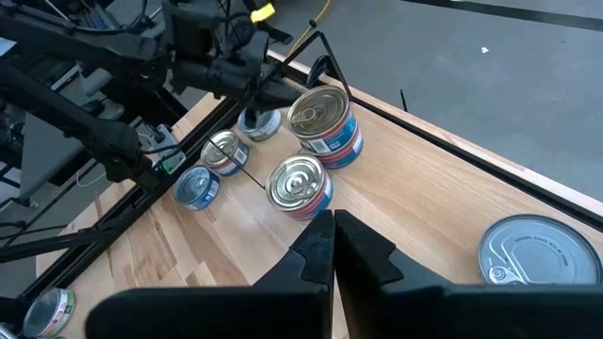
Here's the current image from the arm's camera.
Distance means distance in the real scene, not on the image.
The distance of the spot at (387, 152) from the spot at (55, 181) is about 912 mm.
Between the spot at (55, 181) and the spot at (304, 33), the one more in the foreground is the spot at (55, 181).
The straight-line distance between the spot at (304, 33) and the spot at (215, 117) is 1787 mm.
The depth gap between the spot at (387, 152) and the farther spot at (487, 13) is 1212 mm.
